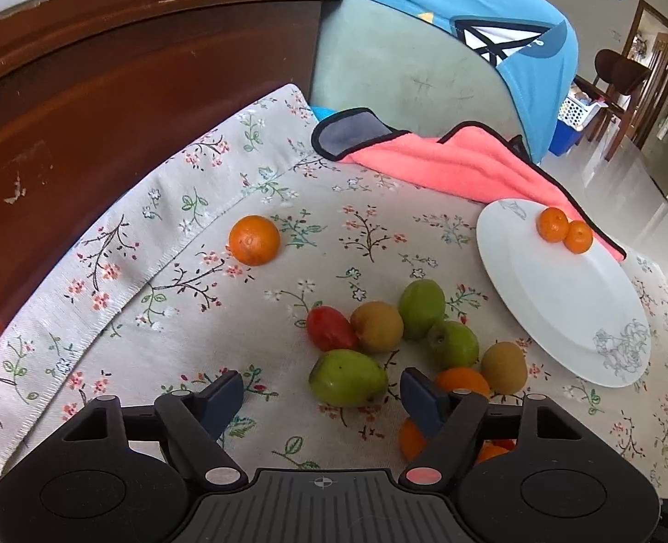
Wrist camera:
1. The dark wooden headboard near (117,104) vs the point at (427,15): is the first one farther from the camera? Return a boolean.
False
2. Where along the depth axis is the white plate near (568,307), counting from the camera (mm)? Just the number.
231
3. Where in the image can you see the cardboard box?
No cardboard box visible.
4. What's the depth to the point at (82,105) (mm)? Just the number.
142
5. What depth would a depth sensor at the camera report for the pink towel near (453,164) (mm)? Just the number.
308
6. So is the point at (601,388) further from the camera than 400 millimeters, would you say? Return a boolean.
False
